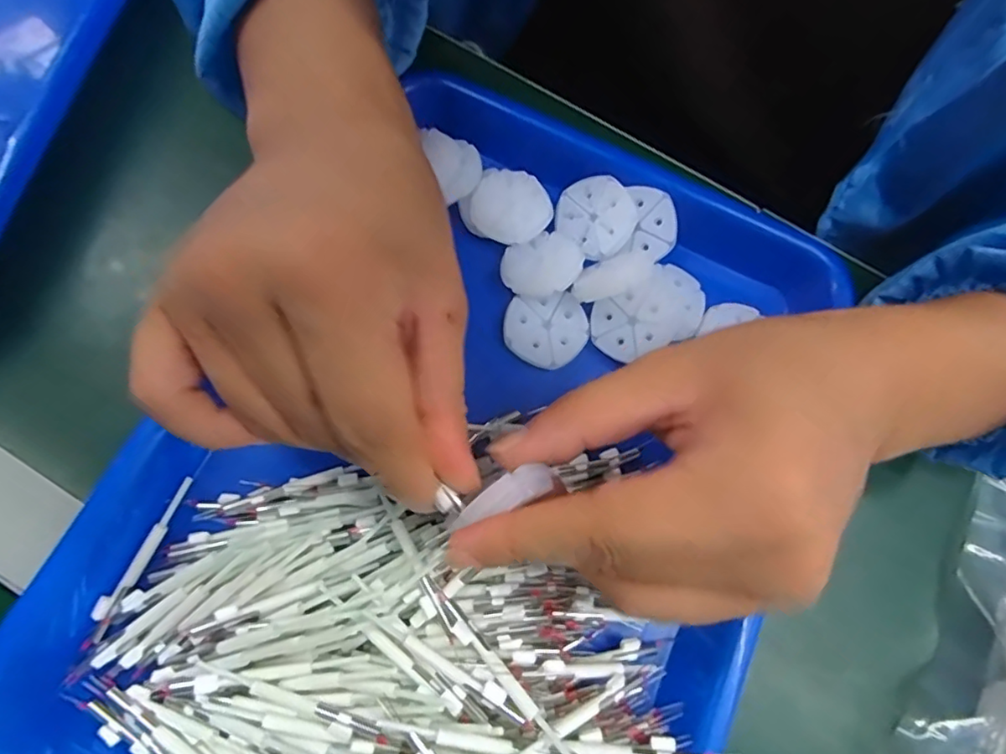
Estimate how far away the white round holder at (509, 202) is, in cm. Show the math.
Opposite edges: (468, 210), (553, 210)
True size ≈ 4.2 cm
Apparent size = 553 − 468 = 85 px
Focal length ≈ 570 px
Depth = focal length × true size ÷ apparent size = 570 × 4.2 ÷ 85 = 28.2 cm
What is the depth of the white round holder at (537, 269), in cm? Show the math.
Opposite edges: (500, 264), (583, 264)
True size ≈ 3.9 cm
Apparent size = 583 − 500 = 83 px
Depth = focal length × true size ÷ apparent size = 570 × 3.9 ÷ 83 = 26.8 cm
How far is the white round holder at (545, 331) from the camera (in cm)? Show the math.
Opposite edges: (502, 331), (588, 331)
True size ≈ 4.0 cm
Apparent size = 588 − 502 = 86 px
Depth = focal length × true size ÷ apparent size = 570 × 4.0 ÷ 86 = 26.5 cm
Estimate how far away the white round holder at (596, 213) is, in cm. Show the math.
Opposite edges: (567, 187), (627, 242)
True size ≈ 3.9 cm
Apparent size = √((627 − 567)² + (242 − 187)²) = 81 px
Depth = focal length × true size ÷ apparent size = 570 × 3.9 ÷ 81 = 27.4 cm
